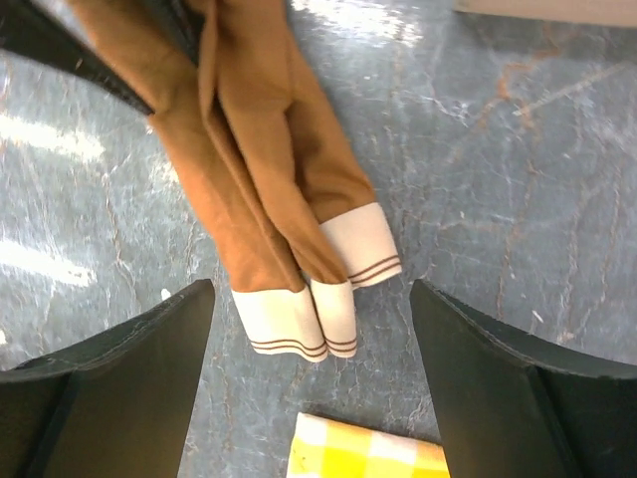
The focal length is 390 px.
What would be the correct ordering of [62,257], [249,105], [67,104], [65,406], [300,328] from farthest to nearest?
1. [62,257]
2. [67,104]
3. [300,328]
4. [249,105]
5. [65,406]

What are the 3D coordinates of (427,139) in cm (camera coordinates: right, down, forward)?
(5.4, -4.9, 19.0)

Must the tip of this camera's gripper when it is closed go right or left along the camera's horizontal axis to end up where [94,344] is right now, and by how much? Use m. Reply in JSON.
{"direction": "left", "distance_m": 0.050}

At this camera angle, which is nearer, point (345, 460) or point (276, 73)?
point (276, 73)

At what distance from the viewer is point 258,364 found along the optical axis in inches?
9.36

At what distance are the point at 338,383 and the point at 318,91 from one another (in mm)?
163

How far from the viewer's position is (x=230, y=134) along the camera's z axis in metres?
0.173

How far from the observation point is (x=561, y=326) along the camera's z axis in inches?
7.84

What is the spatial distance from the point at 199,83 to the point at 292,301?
107mm

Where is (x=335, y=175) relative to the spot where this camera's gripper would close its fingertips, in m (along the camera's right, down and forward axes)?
(0.011, -0.050, 0.032)

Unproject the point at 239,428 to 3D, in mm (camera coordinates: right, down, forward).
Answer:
(-50, 123, 252)

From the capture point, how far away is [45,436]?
5.9cm

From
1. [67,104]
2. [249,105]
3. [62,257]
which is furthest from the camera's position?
[62,257]

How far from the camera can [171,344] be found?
0.108m

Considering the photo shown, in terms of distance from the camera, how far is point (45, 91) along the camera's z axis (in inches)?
8.71

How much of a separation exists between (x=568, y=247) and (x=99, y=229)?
261 mm

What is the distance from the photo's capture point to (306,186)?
18.0cm

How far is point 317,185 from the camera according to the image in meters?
0.180

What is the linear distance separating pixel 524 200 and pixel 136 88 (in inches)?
7.77

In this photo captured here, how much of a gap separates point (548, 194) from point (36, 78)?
28.3 centimetres

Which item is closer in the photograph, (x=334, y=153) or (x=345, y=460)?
(x=334, y=153)

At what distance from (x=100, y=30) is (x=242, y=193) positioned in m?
0.107

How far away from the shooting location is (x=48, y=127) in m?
0.226

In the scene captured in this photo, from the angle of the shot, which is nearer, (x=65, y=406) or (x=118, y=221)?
(x=65, y=406)

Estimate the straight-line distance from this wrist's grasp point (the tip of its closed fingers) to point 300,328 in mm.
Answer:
49

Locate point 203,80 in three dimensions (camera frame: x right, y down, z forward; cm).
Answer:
(-4.9, -6.9, 16.8)

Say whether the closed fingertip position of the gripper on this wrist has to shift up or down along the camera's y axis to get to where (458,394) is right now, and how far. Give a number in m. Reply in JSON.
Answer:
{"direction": "down", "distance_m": 0.021}
